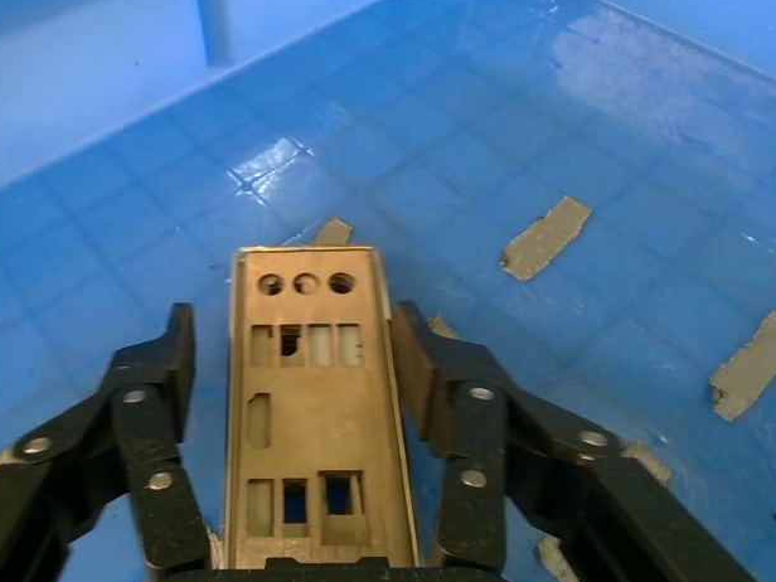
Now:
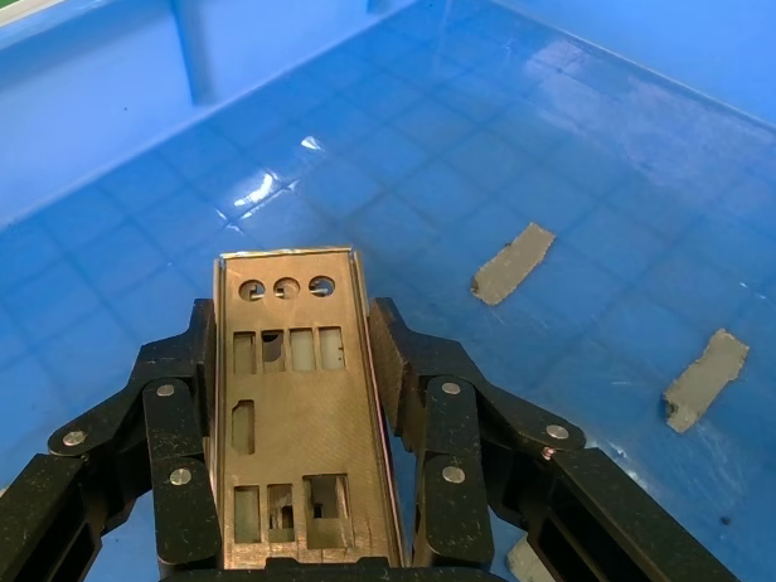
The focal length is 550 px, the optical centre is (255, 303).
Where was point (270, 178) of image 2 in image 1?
[287, 143]
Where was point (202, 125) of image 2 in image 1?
[217, 87]
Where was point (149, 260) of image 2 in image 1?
[157, 224]
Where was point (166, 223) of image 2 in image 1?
[176, 187]
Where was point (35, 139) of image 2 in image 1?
[40, 92]
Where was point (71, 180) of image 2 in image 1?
[77, 140]
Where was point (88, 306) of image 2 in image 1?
[91, 270]
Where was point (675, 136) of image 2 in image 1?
[722, 111]
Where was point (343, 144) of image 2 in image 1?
[364, 111]
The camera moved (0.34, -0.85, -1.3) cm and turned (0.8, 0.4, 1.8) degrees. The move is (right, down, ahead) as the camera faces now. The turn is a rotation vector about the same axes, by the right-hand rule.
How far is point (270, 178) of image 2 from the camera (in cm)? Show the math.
In image 1: (287, 143)
Lens distortion: small
Corrected for the turn = (287, 143) rotated by (-0.8, -0.4, -1.8) degrees = (278, 150)
Parallax in y = 150 − 178 = -28 px
Pixels from centre = 150 − 303 = -153 px
Depth = (focal length × move down − pixels from centre × move ahead) / parallax = (550 × (-0.85) − (-153) × (-1.3)) / (-28) = (-467.5 − 198.9) / (-28) = -666.4 / (-28) = 23.8 cm
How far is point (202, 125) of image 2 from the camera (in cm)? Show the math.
In image 1: (217, 87)
Lens distortion: small
Corrected for the turn = (217, 87) rotated by (-0.8, -0.4, -1.8) degrees = (207, 97)
Parallax in y = 97 − 125 = -28 px
Pixels from centre = 97 − 303 = -206 px
Depth = (focal length × move down − pixels from centre × move ahead) / parallax = (550 × (-0.85) − (-206) × (-1.3)) / (-28) = (-467.5 − 267.8) / (-28) = -735.3 / (-28) = 26.3 cm
